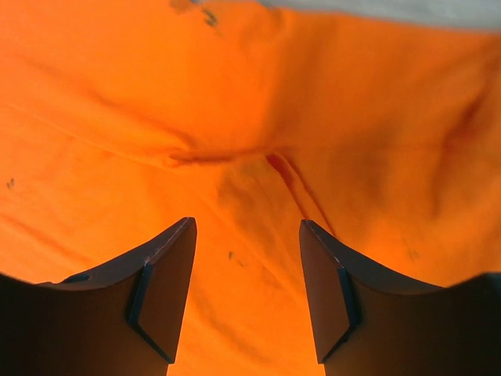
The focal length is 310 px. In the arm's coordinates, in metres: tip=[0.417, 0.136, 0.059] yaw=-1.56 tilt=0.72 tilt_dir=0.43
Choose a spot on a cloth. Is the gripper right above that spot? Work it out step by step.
Cloth: pixel (251, 119)
Spot straight below the gripper: (267, 205)
Offset right in the picture ≈ -0.009 m
Offset up in the picture ≈ 0.049 m
Picture right, in the arm's axes = (cos(yaw), sin(yaw)) = (cos(-1.56), sin(-1.56)) = (0.011, -1.000)
Picture up, in the arm's axes = (-sin(yaw), cos(yaw)) = (1.000, 0.011)
Move = offset right · picture right + offset up · picture up = -0.009 · (0.011, -1.000) + 0.049 · (1.000, 0.011) = (0.049, 0.010) m
Target = tip + move = (0.417, 0.136) + (0.049, 0.010) = (0.466, 0.146) m
Length of the move = √(0.049² + 0.010²) = 0.050 m
Lined up (within 0.02 m)? 0.050 ≥ 0.02, so no
